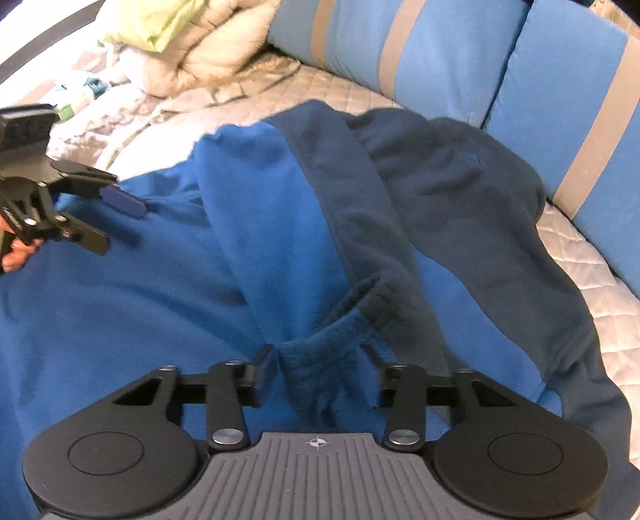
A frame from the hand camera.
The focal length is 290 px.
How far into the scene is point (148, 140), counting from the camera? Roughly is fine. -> Approx. 19 in.
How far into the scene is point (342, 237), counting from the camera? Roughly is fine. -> Approx. 10 in.
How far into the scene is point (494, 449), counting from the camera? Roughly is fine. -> Approx. 2 in.
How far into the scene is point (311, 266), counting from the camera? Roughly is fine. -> Approx. 10 in.
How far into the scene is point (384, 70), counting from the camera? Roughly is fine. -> Approx. 18 in.
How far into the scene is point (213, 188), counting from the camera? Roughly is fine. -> Approx. 12 in.
